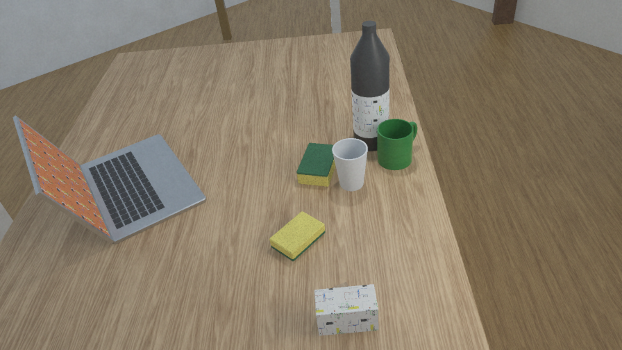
<question>So how far away from us is the sponge at [297, 235] in this picture?
(A) 1518 millimetres
(B) 3515 millimetres
(C) 2310 millimetres
(D) 998 millimetres</question>
<answer>D</answer>
<question>Which lies at the greater depth: the laptop at [112, 185] or the spot at [553, 176]?
(A) the laptop at [112, 185]
(B) the spot at [553, 176]</question>
<answer>B</answer>
<question>What depth does the camera see the box at [346, 310] at?
(A) 1359 millimetres
(B) 488 millimetres
(C) 814 millimetres
(D) 292 millimetres</question>
<answer>C</answer>
<question>What's the as-the-crow-flies distance from the laptop at [112, 185] to the sponge at [297, 235]?
(A) 506 millimetres
(B) 163 millimetres
(C) 889 millimetres
(D) 287 millimetres</question>
<answer>A</answer>
<question>Give me the range from the camera to the spot at [369, 135].
(A) 1191 millimetres
(B) 551 millimetres</question>
<answer>A</answer>
<question>Which is closer to the camera if you compare the spot at [364, 98] and the spot at [402, 252]?
(A) the spot at [364, 98]
(B) the spot at [402, 252]</question>
<answer>B</answer>
